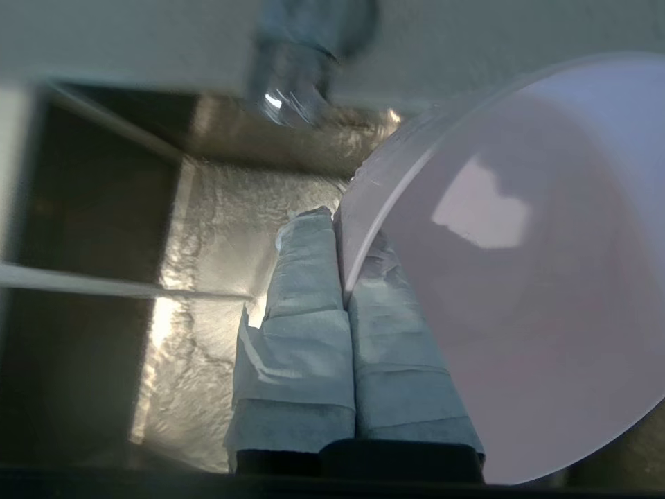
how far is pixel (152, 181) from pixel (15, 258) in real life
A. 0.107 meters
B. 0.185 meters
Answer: B
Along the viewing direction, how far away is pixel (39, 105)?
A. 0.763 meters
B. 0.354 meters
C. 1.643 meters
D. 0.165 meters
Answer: B
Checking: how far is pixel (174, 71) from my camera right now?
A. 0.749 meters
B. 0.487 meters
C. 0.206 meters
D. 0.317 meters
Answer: D
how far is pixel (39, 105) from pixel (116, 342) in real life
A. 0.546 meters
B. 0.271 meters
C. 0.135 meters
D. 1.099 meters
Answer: B
